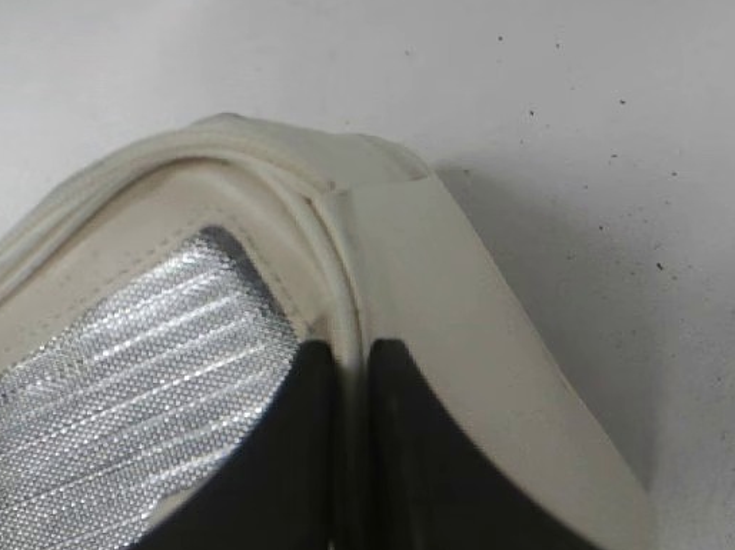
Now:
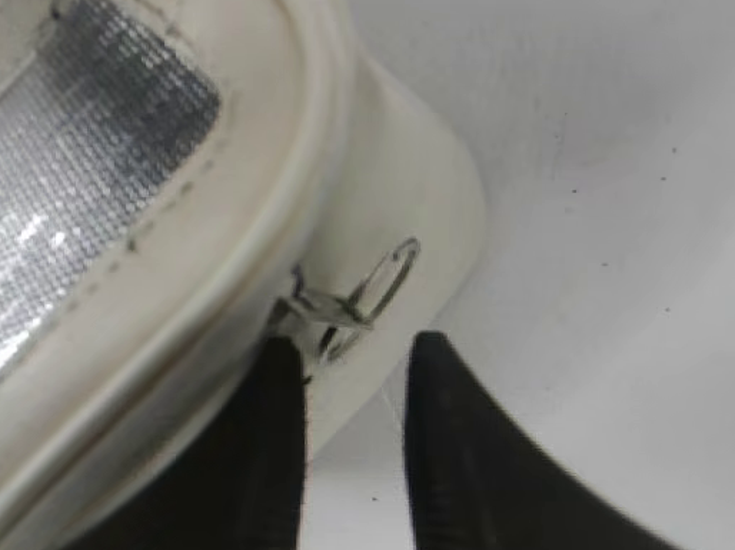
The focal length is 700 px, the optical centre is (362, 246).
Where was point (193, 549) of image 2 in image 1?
on the gripper
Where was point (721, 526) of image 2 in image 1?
out of view
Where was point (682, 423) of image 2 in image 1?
out of view
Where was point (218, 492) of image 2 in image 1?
on the gripper
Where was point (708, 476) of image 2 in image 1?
out of view
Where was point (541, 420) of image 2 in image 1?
out of view
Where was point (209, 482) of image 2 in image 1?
on the gripper
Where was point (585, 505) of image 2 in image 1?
on the gripper
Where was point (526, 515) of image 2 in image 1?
on the gripper
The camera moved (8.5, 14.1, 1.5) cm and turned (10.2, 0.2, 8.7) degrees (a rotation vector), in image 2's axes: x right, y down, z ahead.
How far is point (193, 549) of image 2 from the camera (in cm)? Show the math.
In image 1: it moves with the camera, so can't triangulate
Depth by eye ≈ 6.4 cm
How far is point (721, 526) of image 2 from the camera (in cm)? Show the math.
In image 1: out of view, so can't triangulate
Depth by eye ≈ 18.4 cm
